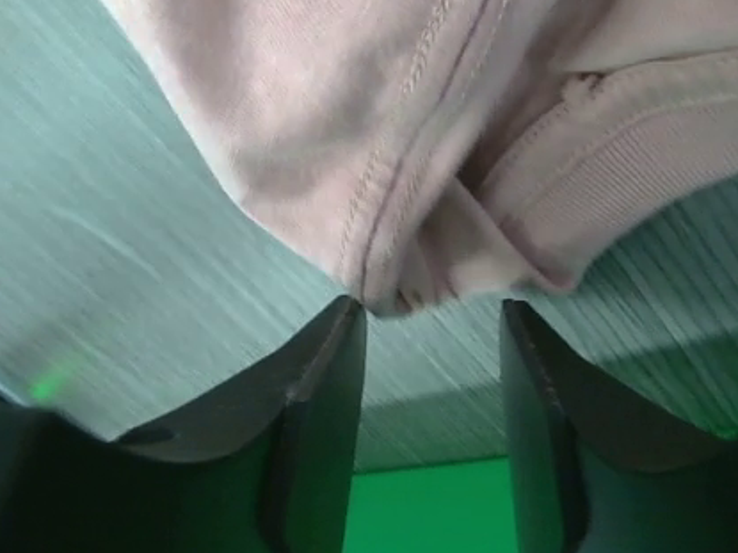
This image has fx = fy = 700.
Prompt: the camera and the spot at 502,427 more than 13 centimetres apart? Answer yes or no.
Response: Yes.

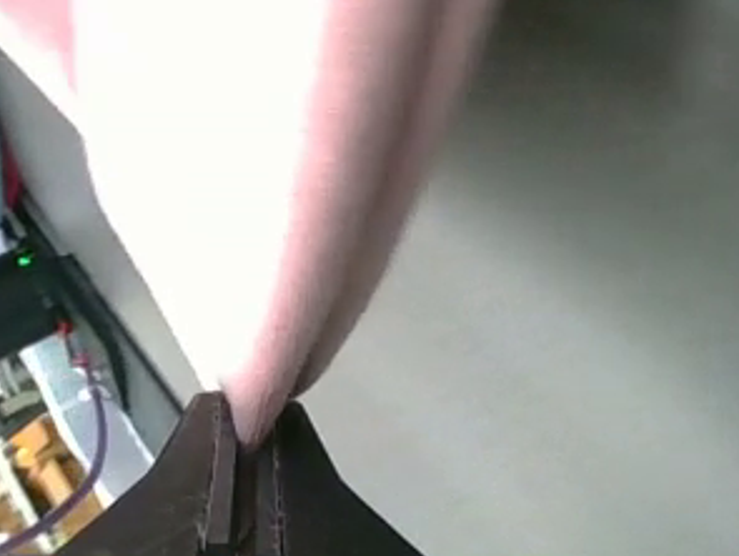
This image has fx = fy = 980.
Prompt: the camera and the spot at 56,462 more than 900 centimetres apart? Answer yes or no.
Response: No.

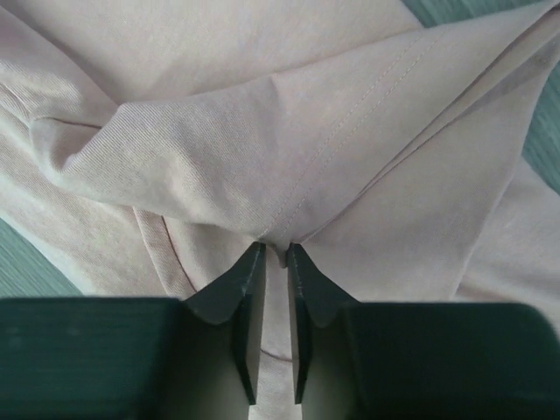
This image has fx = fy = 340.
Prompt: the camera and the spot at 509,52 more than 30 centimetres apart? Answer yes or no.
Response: No.

